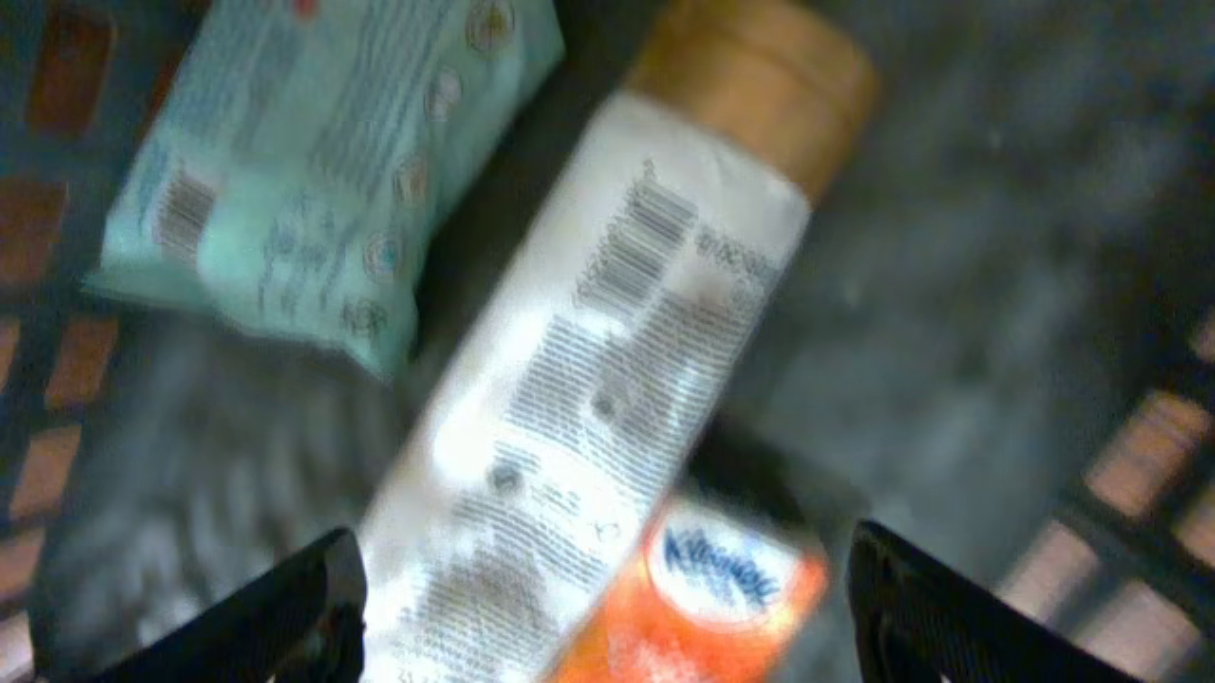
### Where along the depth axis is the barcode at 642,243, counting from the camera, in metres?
~0.115 m

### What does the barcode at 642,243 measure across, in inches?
~0.5 in

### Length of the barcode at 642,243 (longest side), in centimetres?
~2.5 cm

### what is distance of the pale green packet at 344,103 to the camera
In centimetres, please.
~13.4 cm

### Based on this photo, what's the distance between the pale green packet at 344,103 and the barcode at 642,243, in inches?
~2.9 in

